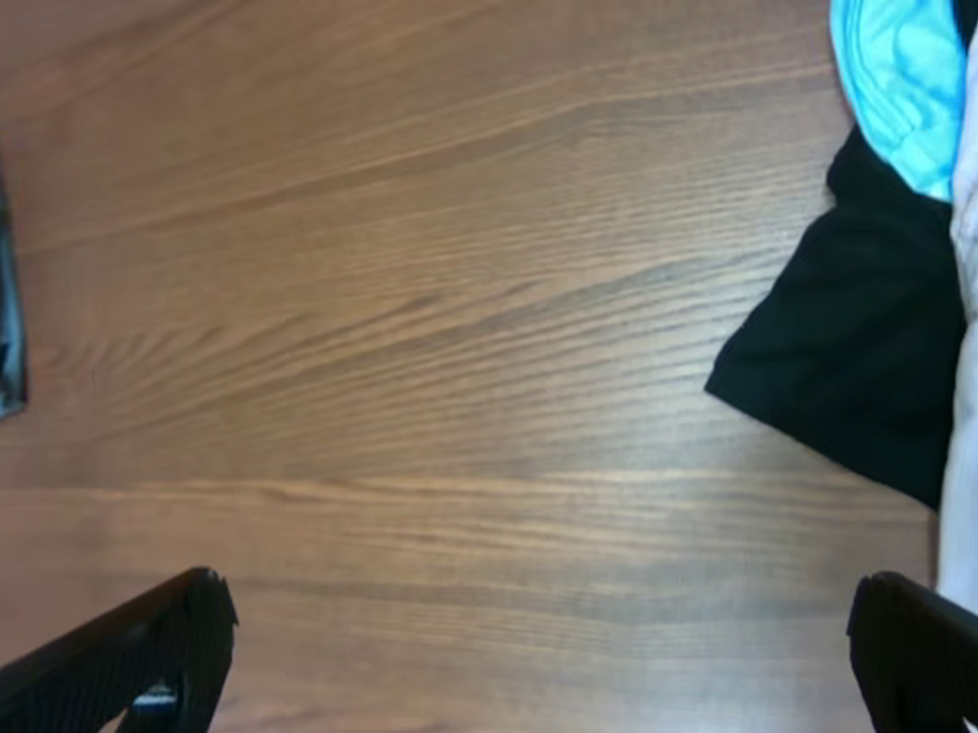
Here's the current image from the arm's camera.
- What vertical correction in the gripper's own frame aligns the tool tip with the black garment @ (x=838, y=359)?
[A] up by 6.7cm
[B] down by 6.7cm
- B
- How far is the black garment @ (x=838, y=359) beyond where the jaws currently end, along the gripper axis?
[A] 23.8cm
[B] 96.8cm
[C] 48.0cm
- A
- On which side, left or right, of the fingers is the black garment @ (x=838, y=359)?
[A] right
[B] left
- A
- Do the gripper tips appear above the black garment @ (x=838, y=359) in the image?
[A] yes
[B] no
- B
